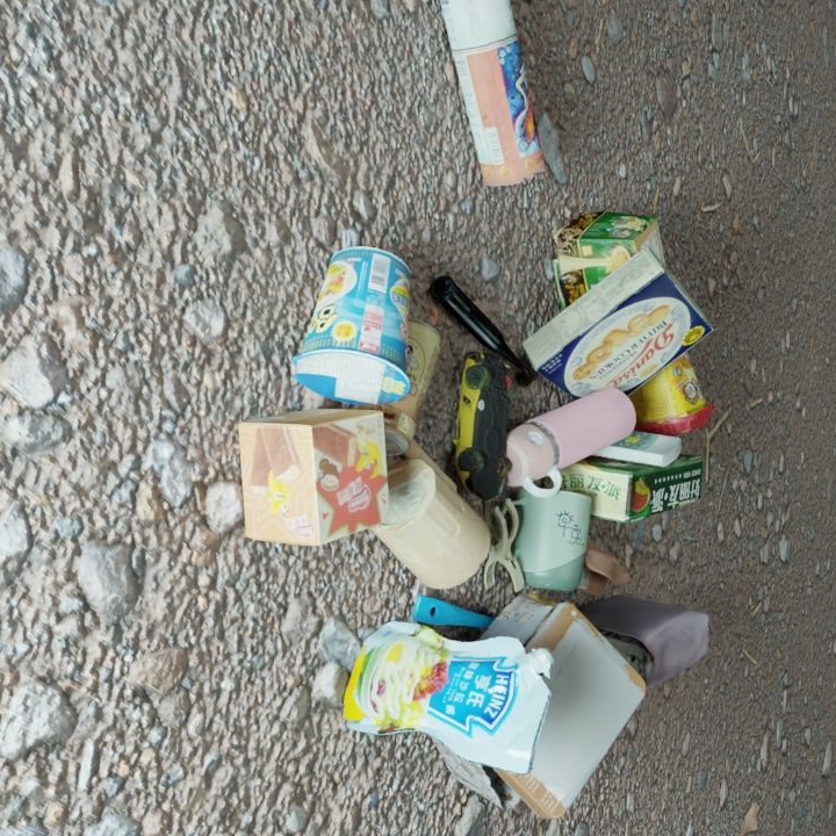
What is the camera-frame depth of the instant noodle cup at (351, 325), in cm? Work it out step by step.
Edge pixels: (351, 246), (351, 403)
Physical size across the line of sight ≈ 13.2 cm
Size in the image = 403 - 246 = 157 px
Focal length ≈ 1070 px
Depth = focal length * physical size / size in the image = 1070 * 13.2 / 157 = 90.0 cm
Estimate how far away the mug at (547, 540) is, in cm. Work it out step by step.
Edge pixels: (560, 490), (560, 591)
Physical size across the line of sight ≈ 11.3 cm
Size in the image = 591 - 490 = 101 px
Depth = focal length * physical size / size in the image = 1070 * 11.3 / 101 = 119.7 cm
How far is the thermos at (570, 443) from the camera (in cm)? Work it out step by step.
Edge pixels: (508, 463), (633, 404)
Physical size across the line of sight ≈ 15.5 cm
Size in the image = sqrt((633 - 508)^2 + (463 - 404)^2) = 138 px
Depth = focal length * physical size / size in the image = 1070 * 15.5 / 138 = 120.2 cm
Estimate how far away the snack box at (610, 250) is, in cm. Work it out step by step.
Edge pixels: (552, 270), (658, 222)
Physical size across the line of sight ≈ 14.1 cm
Size in the image = sqrt((658 - 552)^2 + (270 - 222)^2) = 116 px
Depth = focal length * physical size / size in the image = 1070 * 14.1 / 116 = 130.1 cm
